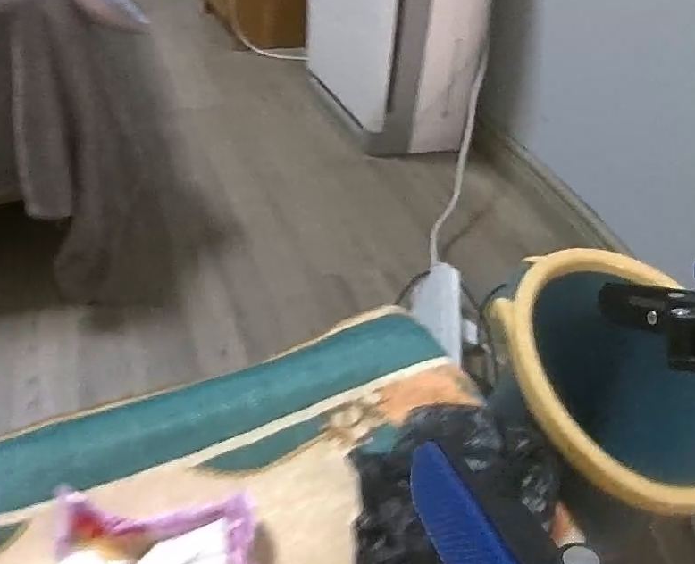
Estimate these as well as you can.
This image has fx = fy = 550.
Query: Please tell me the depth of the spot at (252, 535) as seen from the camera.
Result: 290 mm.
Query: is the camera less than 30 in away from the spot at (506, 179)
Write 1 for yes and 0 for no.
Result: 0
